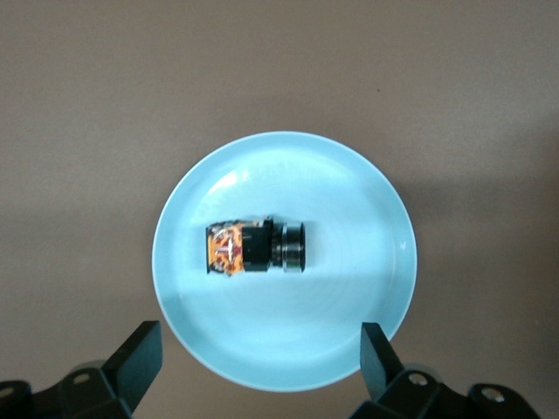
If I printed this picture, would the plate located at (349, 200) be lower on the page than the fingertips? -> No.
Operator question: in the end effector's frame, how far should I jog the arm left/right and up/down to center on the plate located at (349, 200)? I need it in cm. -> Right 5.9 cm, then up 6.4 cm.
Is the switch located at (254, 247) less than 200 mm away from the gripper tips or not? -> Yes.
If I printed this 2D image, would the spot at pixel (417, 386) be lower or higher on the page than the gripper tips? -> Lower.
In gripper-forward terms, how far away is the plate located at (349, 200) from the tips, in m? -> Around 0.087 m.
